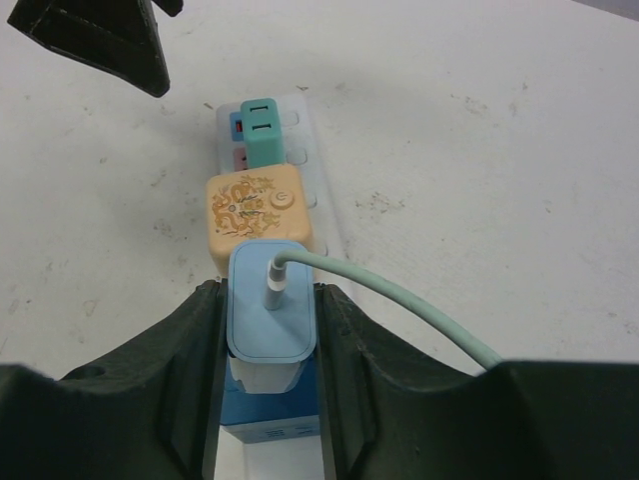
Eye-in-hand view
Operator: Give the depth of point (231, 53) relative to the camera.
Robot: 17.6 in.
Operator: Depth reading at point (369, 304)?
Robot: 12.0 in.
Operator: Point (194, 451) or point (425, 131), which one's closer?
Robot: Point (194, 451).
